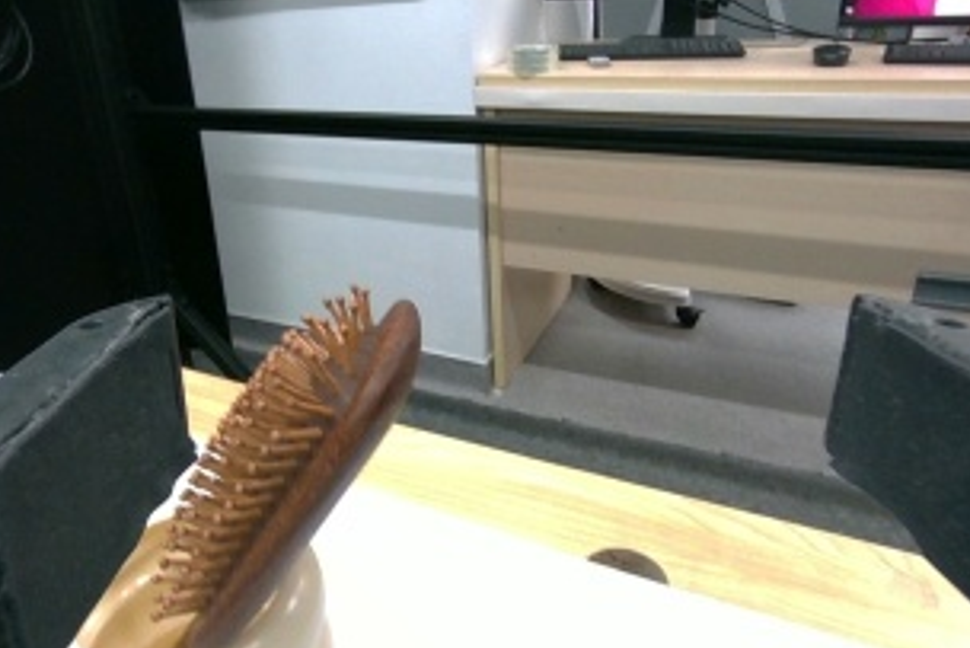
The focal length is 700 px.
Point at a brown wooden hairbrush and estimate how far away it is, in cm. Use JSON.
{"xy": [304, 429], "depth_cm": 19.1}
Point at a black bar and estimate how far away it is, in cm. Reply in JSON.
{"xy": [955, 151], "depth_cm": 82.9}
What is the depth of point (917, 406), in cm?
7.8
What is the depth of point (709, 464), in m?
1.355
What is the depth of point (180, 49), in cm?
134.9
